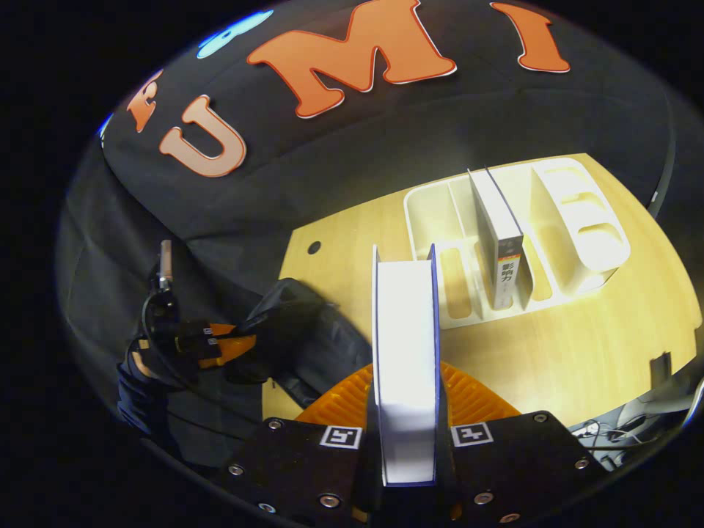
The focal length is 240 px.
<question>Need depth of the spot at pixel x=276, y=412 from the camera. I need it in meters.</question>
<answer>0.509 meters</answer>
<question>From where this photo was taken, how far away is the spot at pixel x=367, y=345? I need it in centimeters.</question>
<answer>44.8 centimeters</answer>
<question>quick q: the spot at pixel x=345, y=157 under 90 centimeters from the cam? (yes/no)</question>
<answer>Yes</answer>
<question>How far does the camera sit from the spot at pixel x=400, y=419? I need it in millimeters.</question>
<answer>99 millimeters</answer>
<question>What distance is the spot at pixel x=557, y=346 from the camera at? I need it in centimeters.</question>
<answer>25.8 centimeters</answer>
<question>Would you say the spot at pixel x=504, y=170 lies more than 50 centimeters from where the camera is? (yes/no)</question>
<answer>No</answer>
